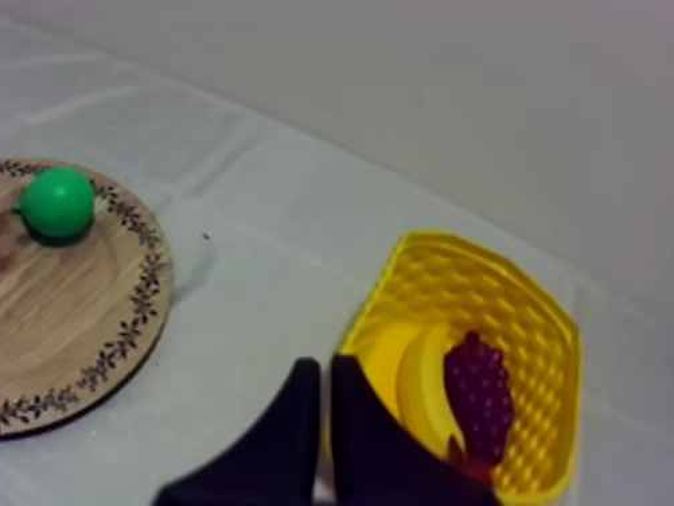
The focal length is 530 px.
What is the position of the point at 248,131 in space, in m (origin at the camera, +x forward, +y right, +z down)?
(0.631, -0.110, -0.151)

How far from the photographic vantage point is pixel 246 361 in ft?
1.324

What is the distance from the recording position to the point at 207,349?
39.9cm

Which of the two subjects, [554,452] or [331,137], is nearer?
[554,452]

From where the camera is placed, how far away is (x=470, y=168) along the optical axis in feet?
2.078

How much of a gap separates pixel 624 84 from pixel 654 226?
192mm

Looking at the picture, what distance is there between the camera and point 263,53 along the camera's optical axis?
2.085 ft

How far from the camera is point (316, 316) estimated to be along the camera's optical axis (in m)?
0.460

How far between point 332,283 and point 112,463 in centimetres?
26.3

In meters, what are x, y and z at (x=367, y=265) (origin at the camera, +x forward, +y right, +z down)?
(0.528, 0.031, 0.013)

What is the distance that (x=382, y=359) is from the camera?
44.4 centimetres

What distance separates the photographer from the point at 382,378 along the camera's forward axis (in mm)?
428

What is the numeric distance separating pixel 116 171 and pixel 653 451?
648mm

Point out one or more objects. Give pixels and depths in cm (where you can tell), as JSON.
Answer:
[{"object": "basket", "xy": [514, 296], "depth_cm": 43.9}, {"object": "banana", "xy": [427, 385], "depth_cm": 40.0}, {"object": "small red fruit", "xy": [462, 463]}, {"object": "pear", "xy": [59, 202], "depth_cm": 39.1}]

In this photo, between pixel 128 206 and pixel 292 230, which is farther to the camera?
pixel 292 230

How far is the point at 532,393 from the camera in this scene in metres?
0.412

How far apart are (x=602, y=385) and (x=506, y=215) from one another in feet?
0.814

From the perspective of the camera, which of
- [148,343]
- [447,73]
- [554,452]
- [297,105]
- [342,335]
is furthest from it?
[297,105]
